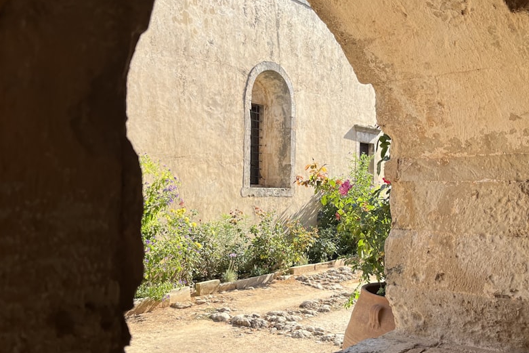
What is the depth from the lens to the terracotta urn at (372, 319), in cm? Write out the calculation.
Opposite edges: (385, 284), (343, 348)
Real span parallel to the image plane: about 38.2 cm
Span in pixels = sqrt((385 - 343)^2 + (348 - 284)^2) = 77 px
Focal length: about 540 px
Distance from the camera = focal length * real span / span in pixels = 540 * 38.2 / 77 = 267.9 cm
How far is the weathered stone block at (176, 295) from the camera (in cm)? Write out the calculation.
Opposite edges: (165, 299), (191, 293)
Real span parallel to the image plane: about 29.2 cm
Span in pixels = sqrt((191 - 165)^2 + (299 - 293)^2) = 27 px
Distance from the camera = focal length * real span / span in pixels = 540 * 29.2 / 27 = 584.0 cm
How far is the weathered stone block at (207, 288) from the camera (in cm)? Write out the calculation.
Opposite edges: (195, 290), (219, 285)
Real span parallel to the image plane: about 29.9 cm
Span in pixels = sqrt((219 - 195)^2 + (290 - 285)^2) = 25 px
Distance from the camera = focal length * real span / span in pixels = 540 * 29.9 / 25 = 645.8 cm
